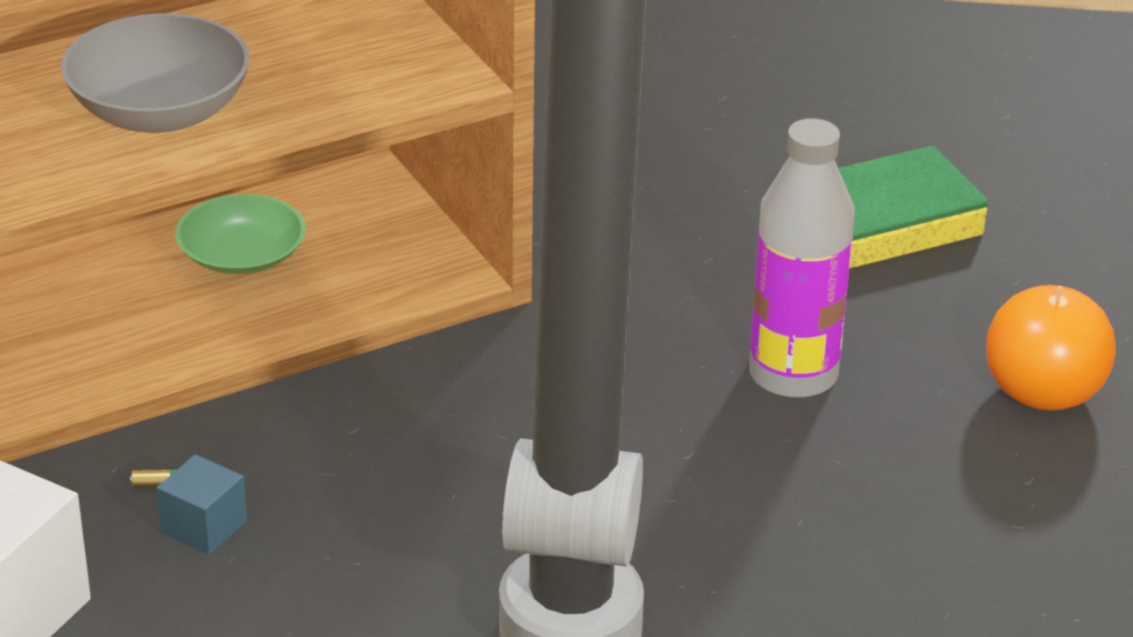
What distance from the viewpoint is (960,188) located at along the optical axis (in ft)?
5.84

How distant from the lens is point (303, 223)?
1.73 meters

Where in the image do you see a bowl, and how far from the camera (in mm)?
(156, 71), 1615 mm

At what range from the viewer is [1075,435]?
5.302ft

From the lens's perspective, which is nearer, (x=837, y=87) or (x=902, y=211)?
(x=902, y=211)

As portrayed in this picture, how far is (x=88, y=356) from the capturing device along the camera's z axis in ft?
5.38

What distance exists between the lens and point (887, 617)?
1485 millimetres

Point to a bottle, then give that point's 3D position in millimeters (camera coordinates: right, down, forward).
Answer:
[802,267], at (141, -30, 1583)

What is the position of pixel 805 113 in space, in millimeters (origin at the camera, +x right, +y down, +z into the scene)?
(171, -147, 1904)

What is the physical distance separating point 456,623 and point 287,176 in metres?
0.44

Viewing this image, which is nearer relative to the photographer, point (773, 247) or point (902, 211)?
point (773, 247)

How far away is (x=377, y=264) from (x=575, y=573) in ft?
1.24

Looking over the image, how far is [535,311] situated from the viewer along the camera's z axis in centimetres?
170.8

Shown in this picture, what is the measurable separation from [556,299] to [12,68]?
468mm

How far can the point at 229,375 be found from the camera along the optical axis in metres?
1.63

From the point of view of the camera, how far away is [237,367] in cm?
163.4

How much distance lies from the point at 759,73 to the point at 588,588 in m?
0.63

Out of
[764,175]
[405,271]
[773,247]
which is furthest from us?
[764,175]

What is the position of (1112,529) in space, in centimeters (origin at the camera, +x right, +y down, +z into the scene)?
(31.9, 12.3, 154.7)
